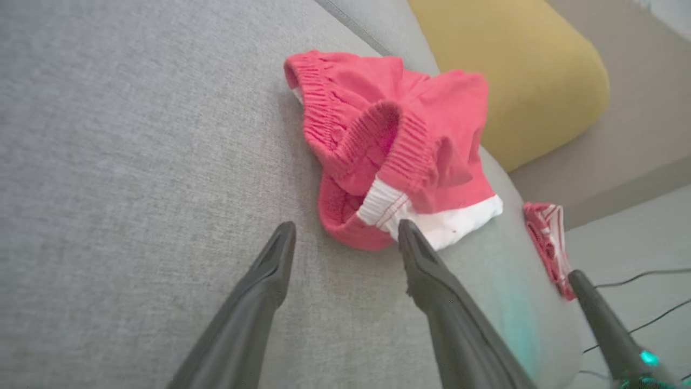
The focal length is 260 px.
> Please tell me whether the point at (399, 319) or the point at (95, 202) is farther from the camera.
the point at (399, 319)
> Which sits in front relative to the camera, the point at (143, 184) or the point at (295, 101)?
the point at (143, 184)
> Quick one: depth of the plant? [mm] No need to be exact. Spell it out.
not in frame
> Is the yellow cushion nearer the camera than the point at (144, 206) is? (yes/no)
no
